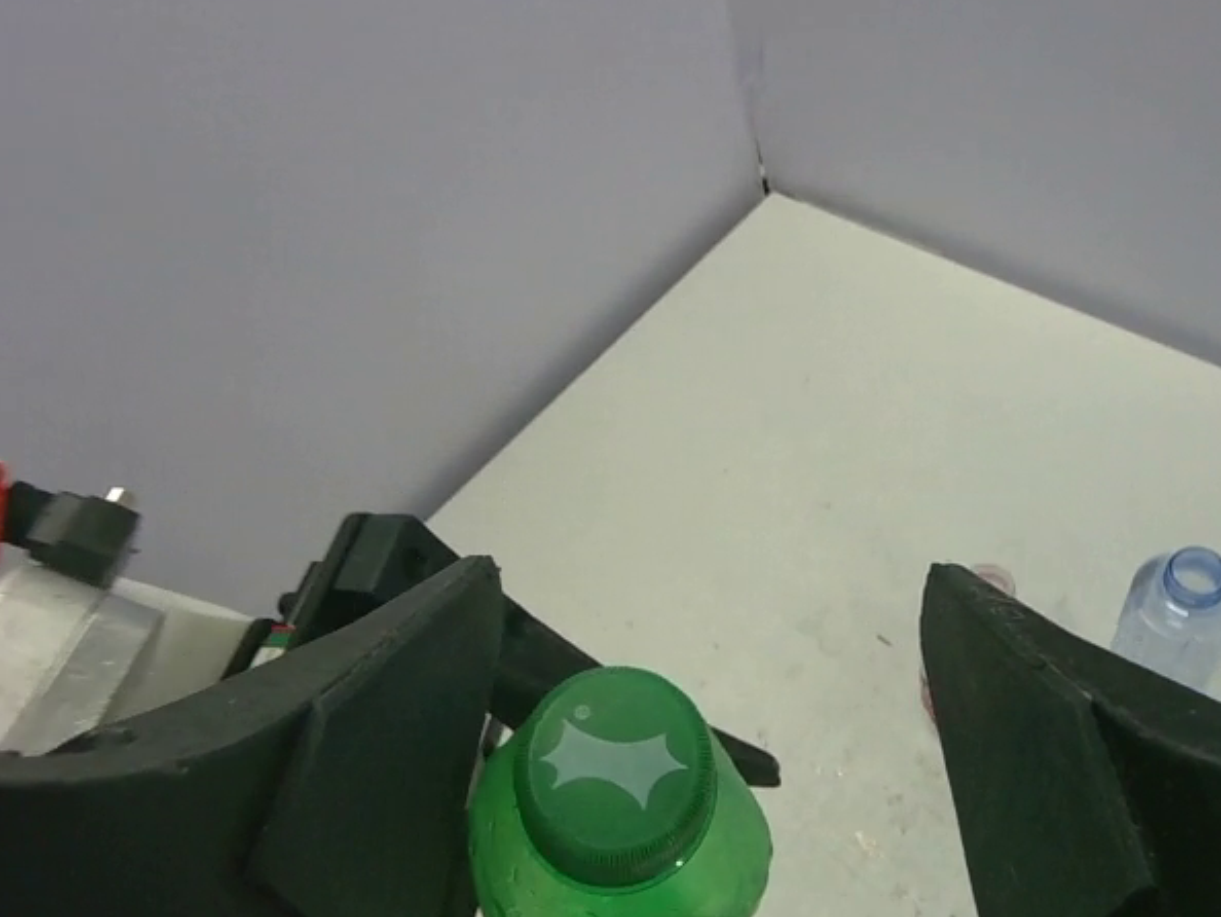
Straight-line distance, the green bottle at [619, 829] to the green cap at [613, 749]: 0.4 in.
